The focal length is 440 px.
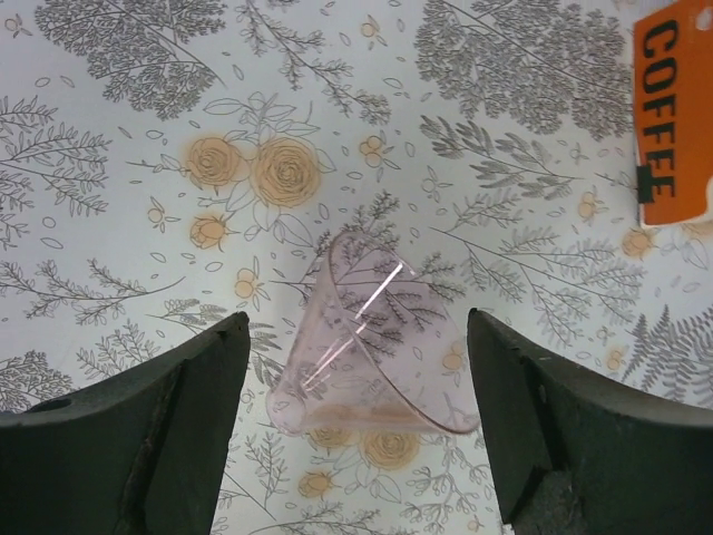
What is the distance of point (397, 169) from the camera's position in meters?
0.26

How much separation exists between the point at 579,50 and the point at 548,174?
77mm

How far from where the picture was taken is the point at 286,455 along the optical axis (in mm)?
274

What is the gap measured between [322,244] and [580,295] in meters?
0.17

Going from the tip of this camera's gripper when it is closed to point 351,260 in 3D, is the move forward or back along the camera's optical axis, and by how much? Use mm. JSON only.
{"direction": "forward", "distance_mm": 113}

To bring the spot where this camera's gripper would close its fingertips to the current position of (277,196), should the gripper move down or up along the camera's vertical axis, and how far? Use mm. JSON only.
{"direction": "up", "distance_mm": 61}

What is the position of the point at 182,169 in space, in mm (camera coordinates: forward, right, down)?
(242, -101, -55)

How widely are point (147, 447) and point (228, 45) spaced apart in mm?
224

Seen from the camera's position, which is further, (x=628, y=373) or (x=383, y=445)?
(x=628, y=373)

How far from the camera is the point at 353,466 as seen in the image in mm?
282

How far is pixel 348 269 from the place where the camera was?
263 millimetres

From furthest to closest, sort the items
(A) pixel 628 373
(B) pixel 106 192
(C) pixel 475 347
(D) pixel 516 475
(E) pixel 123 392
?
(A) pixel 628 373
(B) pixel 106 192
(C) pixel 475 347
(D) pixel 516 475
(E) pixel 123 392

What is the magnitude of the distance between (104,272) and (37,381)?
74mm

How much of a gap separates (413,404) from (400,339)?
45mm

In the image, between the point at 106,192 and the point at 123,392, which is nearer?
the point at 123,392

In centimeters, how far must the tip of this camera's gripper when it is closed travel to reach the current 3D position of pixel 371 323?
12.2

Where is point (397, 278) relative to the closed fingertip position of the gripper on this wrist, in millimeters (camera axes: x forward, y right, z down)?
(120, 23, -14)

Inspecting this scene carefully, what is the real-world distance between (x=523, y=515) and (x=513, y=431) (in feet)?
0.06

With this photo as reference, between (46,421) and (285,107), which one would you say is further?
(285,107)

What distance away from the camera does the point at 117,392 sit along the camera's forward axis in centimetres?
8.2

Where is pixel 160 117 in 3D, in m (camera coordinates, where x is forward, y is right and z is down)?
(0.237, -0.111, -0.083)

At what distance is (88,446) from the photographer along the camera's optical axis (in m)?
0.06

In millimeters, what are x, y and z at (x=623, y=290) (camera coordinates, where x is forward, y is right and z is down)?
(293, 176, 15)

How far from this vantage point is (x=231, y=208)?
249 mm

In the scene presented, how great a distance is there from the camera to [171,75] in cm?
23.5

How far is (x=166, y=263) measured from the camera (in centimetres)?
24.8

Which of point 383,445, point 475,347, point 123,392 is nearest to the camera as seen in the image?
point 123,392
